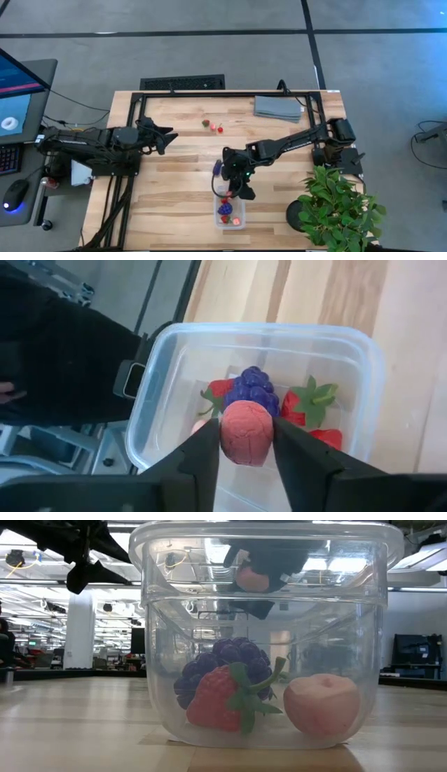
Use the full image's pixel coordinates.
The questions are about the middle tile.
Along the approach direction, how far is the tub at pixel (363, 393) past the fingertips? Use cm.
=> 0.5 centimeters
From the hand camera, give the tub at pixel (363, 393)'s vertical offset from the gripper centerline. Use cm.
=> 1.5 centimeters up
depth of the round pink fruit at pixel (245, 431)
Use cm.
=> 9.5 centimeters
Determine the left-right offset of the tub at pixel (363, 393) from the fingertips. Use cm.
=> 5.6 centimeters right
